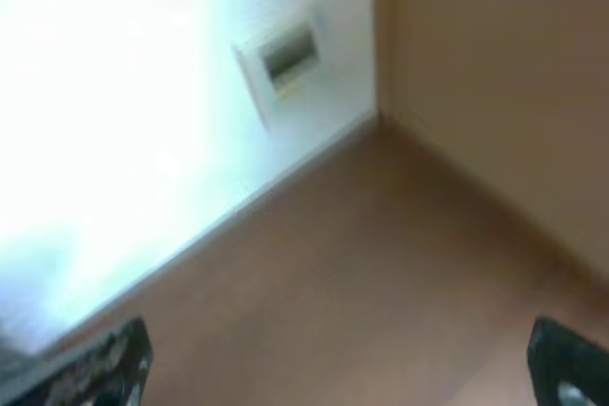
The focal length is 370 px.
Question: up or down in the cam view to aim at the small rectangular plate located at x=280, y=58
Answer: Up

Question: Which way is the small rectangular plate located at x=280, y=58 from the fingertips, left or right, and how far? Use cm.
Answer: Left: 8.3 cm

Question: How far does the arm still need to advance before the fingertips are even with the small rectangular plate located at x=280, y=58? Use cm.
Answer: 43.3 cm

